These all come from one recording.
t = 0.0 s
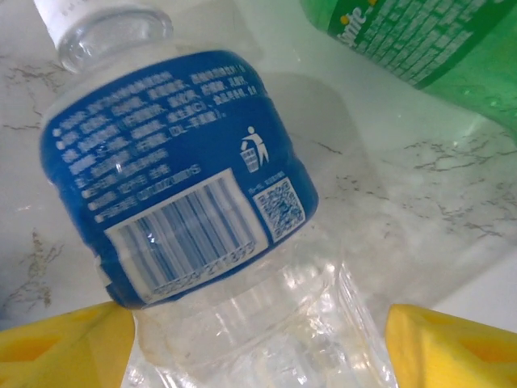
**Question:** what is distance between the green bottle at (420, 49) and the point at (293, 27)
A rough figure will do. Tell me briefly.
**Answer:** ~6 cm

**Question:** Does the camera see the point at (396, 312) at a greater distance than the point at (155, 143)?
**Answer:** yep

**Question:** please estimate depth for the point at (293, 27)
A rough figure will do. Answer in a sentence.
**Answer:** Its depth is about 11 cm.

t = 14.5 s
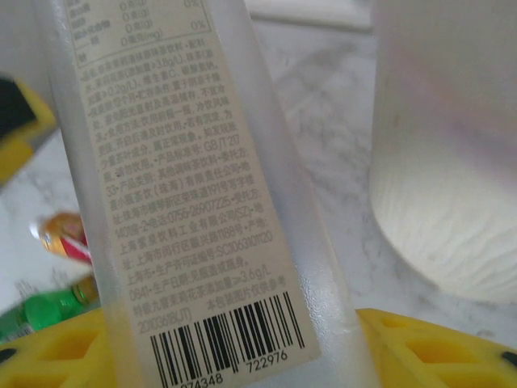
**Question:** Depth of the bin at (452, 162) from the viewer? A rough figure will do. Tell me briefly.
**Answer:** About 16 cm.

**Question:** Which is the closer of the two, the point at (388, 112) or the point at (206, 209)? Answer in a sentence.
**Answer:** The closer one is the point at (206, 209).

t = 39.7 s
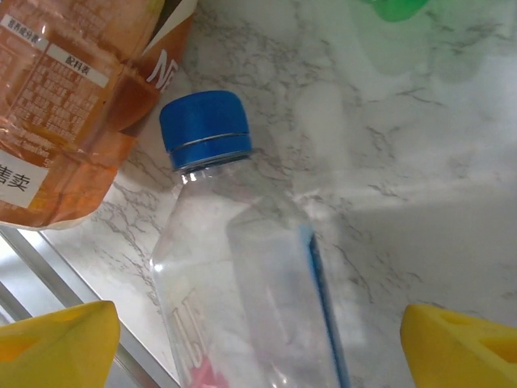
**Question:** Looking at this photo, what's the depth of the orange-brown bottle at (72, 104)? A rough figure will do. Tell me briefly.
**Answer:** Somewhere near 9 cm.

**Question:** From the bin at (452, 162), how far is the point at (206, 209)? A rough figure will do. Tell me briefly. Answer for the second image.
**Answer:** Approximately 15 cm.

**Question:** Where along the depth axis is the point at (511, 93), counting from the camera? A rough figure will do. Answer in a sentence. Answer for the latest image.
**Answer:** The point at (511, 93) sits about 12 cm away.

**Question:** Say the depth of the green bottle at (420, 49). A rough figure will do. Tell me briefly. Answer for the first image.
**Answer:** About 7 cm from the camera.

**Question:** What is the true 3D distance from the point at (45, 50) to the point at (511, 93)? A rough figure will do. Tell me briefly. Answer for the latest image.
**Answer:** About 16 cm apart.

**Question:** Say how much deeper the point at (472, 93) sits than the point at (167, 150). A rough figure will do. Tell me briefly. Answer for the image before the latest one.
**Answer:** Around 5 cm, I think.

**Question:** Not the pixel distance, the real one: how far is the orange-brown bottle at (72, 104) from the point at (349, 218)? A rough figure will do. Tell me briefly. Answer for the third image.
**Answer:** approx 11 cm

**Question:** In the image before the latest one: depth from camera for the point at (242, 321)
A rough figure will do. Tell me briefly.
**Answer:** Roughly 6 cm from the viewpoint.

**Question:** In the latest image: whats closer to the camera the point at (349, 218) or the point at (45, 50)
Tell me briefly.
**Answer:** The point at (45, 50), it seems.

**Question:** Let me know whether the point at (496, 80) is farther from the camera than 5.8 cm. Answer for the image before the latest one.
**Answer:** yep

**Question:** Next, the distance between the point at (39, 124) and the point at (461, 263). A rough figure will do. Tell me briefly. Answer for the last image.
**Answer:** Around 16 cm, point to point.

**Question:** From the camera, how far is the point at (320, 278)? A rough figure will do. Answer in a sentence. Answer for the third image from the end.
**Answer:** The camera is 13 cm from the point at (320, 278).

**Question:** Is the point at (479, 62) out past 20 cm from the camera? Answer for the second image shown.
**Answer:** nope

